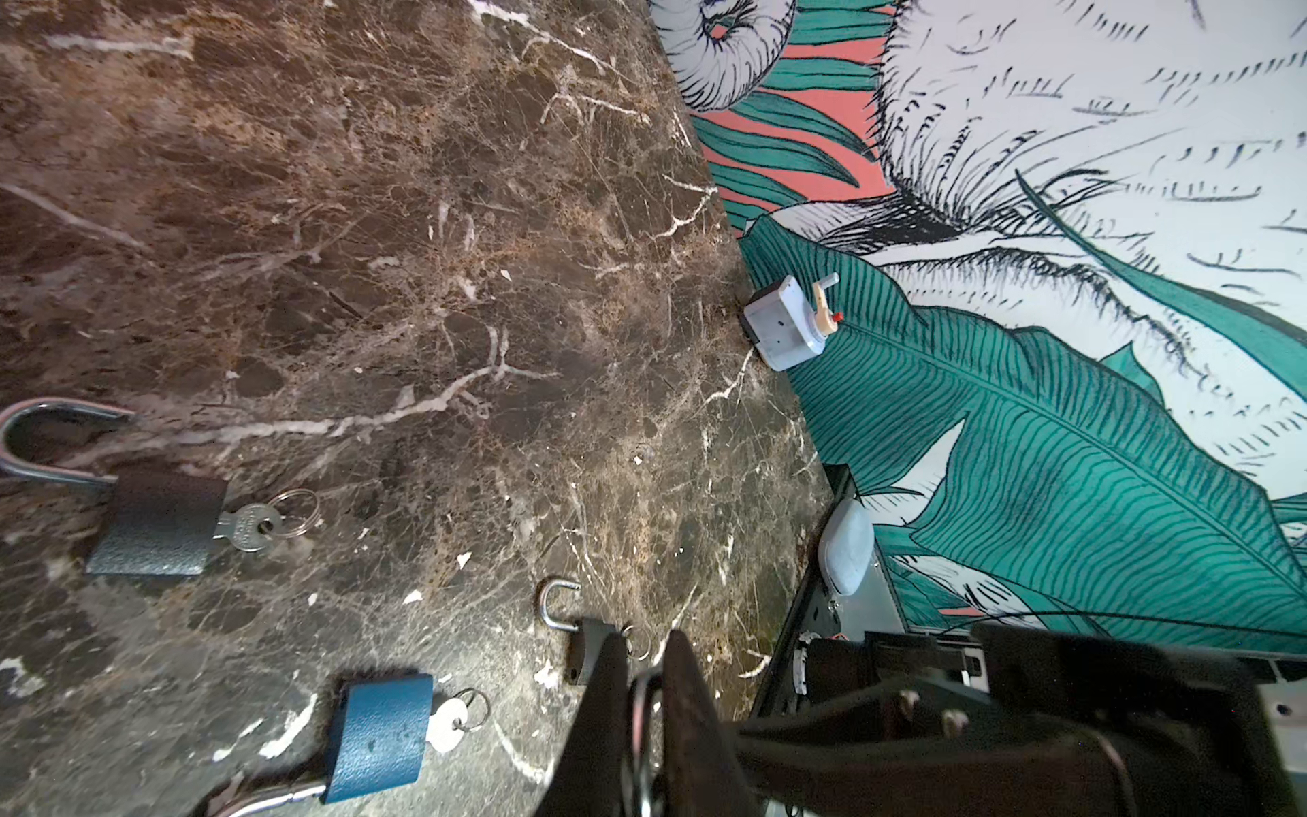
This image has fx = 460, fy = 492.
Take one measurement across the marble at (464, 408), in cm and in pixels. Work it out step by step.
Physical size ~ 57.2 cm
Edge pixels: (132, 408), (798, 408)
Apparent size = 798 - 132 = 666 px
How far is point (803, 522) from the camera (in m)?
0.541
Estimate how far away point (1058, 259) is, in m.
0.474
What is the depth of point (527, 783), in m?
0.239
